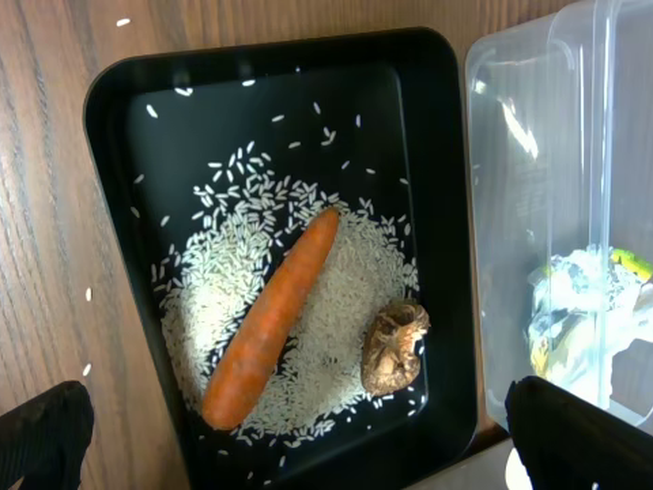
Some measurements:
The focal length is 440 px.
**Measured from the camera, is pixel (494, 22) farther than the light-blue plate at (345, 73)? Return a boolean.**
Light-blue plate not visible.

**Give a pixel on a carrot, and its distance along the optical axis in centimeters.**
(271, 316), 23.6 cm

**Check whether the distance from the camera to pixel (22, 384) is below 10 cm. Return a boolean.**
False

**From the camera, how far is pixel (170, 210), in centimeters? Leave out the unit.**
22.2

